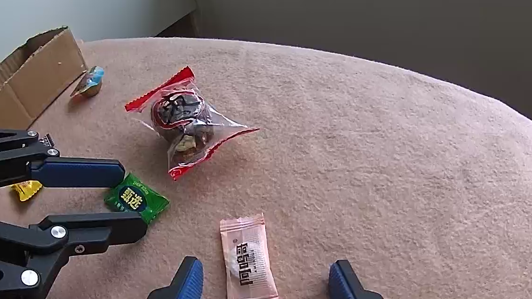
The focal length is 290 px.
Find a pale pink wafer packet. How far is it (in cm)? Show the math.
Pixel: (251, 289)
Edge pixels: (226, 269), (269, 262)
Span in the image = √((269 − 226)² + (269 − 262)²) = 44 px
Real span ≈ 2.0 cm
Distance from the camera = focal length × real span ÷ span in the image = 290 × 2.0 ÷ 44 = 13.2 cm
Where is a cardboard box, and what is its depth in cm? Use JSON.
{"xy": [29, 79], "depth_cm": 21.5}
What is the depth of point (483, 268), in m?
0.111
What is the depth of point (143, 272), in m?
0.134
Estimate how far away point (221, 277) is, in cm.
13.0
